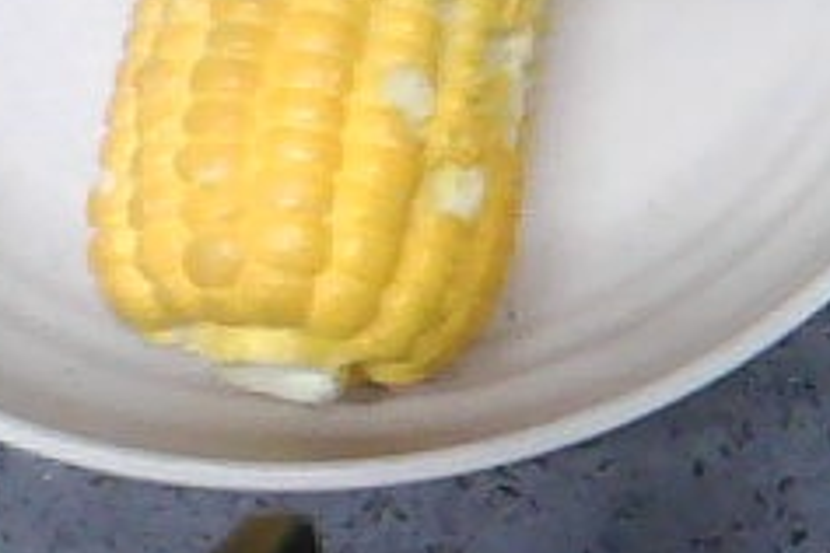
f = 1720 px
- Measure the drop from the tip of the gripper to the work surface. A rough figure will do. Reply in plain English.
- I'd estimate 0.09 metres.
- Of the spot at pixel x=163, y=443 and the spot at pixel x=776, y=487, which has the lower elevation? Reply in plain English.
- It's the spot at pixel x=776, y=487.
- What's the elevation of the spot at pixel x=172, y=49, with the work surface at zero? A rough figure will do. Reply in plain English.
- Its height is 0.05 metres.
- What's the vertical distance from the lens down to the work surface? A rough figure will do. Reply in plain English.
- It's 0.22 metres up.
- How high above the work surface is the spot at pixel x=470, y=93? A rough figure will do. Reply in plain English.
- It's 0.04 metres up.
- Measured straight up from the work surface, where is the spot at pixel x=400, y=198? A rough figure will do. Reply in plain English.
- Its height is 0.04 metres.
